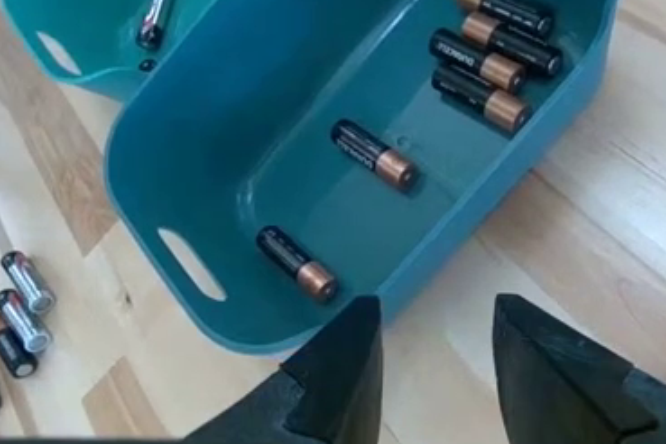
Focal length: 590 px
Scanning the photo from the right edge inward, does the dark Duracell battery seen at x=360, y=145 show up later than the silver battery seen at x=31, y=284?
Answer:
no
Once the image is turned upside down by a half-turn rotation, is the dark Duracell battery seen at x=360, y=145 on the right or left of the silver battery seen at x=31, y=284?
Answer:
left
